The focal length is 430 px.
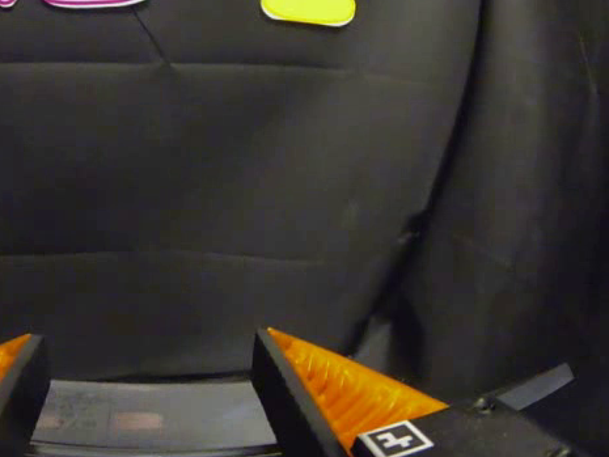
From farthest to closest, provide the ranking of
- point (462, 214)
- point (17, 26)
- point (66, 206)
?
point (462, 214)
point (66, 206)
point (17, 26)

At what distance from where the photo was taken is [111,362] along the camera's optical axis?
2.009 feet

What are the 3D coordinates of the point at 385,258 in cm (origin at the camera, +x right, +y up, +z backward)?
(13.9, -5.9, -72.0)

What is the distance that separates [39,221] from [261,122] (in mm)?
324

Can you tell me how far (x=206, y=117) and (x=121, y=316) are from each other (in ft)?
1.163

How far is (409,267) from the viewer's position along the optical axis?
73.8cm

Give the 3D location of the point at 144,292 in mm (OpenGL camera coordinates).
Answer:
(-222, -110, -580)

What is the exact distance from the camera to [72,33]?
0.376 m

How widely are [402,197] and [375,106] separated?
174 millimetres

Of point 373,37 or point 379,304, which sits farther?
point 379,304

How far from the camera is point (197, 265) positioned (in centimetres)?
59.2

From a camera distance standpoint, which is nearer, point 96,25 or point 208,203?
point 96,25

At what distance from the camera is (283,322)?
27.57 inches

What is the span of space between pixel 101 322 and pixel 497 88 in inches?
27.88

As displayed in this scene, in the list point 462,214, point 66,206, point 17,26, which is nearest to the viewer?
point 17,26

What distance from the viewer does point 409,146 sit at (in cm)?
63.2

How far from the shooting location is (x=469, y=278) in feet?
2.161

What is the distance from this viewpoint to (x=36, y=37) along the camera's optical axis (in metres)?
0.361

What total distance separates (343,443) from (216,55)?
47.9 cm

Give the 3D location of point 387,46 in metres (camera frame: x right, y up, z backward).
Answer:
(0.130, 0.270, -0.533)

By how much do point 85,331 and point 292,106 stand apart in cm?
47.8

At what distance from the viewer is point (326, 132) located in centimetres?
56.8
